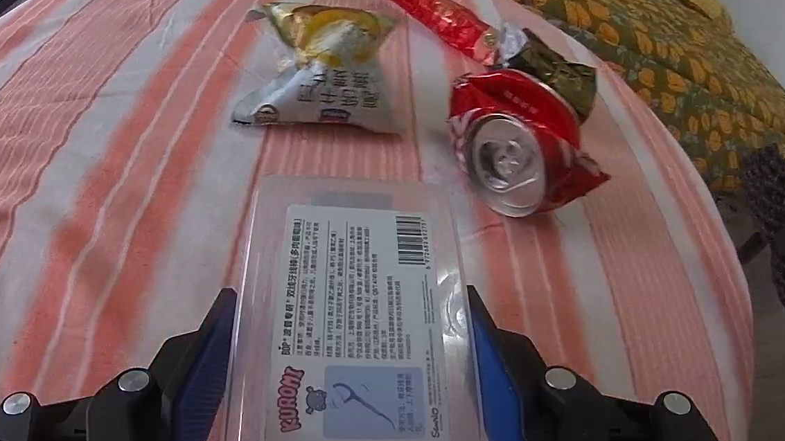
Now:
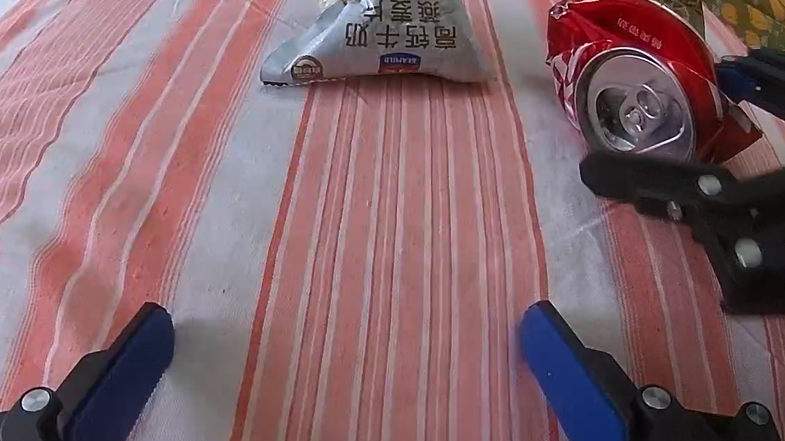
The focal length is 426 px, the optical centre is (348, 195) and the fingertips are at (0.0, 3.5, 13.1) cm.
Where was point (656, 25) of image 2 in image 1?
[533, 96]
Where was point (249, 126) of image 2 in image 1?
[220, 153]
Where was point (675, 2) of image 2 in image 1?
[571, 73]
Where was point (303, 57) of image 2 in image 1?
[265, 106]
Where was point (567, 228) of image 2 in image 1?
[451, 241]
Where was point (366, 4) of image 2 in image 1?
[315, 71]
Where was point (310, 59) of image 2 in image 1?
[270, 107]
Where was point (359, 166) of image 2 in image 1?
[300, 189]
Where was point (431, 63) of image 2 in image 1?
[357, 118]
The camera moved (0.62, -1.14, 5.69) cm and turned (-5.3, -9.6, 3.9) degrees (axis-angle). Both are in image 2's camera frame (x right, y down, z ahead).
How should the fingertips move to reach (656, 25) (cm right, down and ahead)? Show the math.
In image 1: (533, 96)
Lens distortion: too large to triangulate
Depth ≈ 11.8 cm
Right of the camera ≈ 11.5 cm
Down from the camera ≈ -6.3 cm
Offset = (right, down, depth) − fingertips = (11.5, -6.3, 11.8) − (0.0, 3.5, 13.1) = (11.5, -9.8, -1.3) cm
Between the fingers? no
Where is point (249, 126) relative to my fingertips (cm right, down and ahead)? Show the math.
In image 1: (220, 153)
Lens distortion: too large to triangulate
Depth ≈ 15.4 cm
Right of the camera ≈ -3.7 cm
Down from the camera ≈ -2.6 cm
Offset = (right, down, depth) − fingertips = (-3.7, -2.6, 15.4) − (0.0, 3.5, 13.1) = (-3.7, -6.1, 2.3) cm
Between the fingers? no
